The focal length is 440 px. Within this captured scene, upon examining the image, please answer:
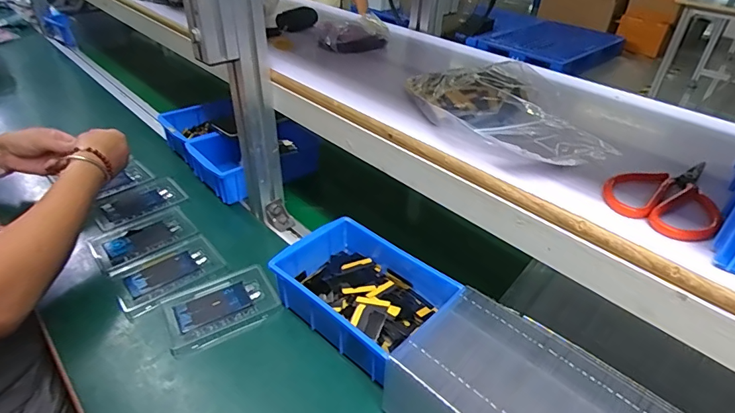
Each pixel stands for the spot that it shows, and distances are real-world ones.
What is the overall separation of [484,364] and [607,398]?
0.330 ft

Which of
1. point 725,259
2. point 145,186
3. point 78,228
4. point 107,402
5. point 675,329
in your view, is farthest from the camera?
point 145,186

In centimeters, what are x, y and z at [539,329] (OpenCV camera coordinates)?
(16.5, 11.8, 42.6)

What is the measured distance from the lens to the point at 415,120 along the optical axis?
65.3 centimetres

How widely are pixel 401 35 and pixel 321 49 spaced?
0.434ft

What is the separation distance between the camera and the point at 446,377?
0.378 m

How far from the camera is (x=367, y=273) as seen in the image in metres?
0.563

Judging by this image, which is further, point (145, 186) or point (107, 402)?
point (145, 186)

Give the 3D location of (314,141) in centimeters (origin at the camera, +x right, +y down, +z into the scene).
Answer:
(-8.9, -10.8, 74.1)

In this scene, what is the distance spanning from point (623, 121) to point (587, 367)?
25.6cm

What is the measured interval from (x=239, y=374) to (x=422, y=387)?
0.677 feet

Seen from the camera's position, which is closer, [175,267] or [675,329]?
[675,329]

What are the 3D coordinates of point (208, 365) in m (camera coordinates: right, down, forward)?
(-0.171, 0.170, 0.477)

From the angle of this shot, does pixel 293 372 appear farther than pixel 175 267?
No

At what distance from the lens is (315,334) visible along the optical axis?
50.9 cm

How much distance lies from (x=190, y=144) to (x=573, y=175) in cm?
59.0

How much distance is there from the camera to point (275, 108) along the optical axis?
585 millimetres

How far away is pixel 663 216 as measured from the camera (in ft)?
1.110

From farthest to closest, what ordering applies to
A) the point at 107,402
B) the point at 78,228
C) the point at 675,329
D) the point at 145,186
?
the point at 145,186 > the point at 78,228 > the point at 107,402 > the point at 675,329

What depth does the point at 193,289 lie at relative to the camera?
1.817 ft

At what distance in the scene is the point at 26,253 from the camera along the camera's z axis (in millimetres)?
462

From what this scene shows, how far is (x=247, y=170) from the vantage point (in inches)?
25.07

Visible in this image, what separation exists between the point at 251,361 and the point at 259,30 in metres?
0.381
